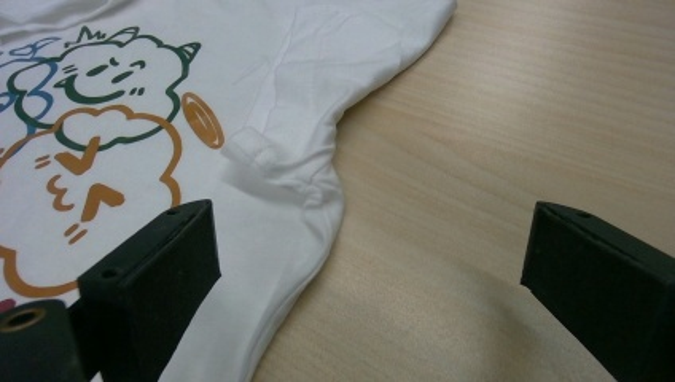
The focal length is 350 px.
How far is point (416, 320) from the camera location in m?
0.110

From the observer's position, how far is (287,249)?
125 millimetres

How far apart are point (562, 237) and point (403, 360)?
0.058 metres

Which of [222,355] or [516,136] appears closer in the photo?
[222,355]

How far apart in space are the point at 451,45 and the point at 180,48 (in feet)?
0.516

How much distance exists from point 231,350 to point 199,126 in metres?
0.105

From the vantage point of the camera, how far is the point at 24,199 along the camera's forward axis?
0.148 m

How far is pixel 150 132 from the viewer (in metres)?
0.166

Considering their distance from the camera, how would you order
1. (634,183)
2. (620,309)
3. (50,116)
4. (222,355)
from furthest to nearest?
1. (50,116)
2. (634,183)
3. (222,355)
4. (620,309)

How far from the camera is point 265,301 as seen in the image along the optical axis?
4.50 inches

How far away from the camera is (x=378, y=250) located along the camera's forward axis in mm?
124

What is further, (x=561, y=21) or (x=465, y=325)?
(x=561, y=21)

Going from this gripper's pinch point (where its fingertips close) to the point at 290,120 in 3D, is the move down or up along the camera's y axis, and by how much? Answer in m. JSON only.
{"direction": "up", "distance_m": 0.038}

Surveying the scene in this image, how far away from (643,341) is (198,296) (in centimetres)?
8.7

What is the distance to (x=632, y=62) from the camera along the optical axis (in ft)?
0.567

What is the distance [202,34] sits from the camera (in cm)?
21.3

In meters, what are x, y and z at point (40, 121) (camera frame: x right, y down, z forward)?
(-0.153, -0.036, 0.177)

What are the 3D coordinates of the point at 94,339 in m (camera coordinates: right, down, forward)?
(-0.040, 0.025, 0.057)

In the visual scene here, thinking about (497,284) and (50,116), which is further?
(50,116)

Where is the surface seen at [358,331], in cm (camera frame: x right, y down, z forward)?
(0.7, 4.5, 10.9)

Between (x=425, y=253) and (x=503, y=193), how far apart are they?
0.041 metres

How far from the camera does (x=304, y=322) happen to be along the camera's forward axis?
112mm

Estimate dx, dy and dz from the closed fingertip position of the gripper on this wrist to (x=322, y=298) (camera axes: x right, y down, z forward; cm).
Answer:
(-1.4, 3.0, 0.4)

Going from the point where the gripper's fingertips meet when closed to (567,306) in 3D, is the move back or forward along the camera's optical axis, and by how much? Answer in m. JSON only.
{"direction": "back", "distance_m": 0.036}

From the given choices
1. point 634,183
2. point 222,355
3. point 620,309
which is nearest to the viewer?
point 620,309

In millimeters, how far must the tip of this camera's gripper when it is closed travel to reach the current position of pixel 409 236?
25

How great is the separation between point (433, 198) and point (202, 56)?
15.4 centimetres
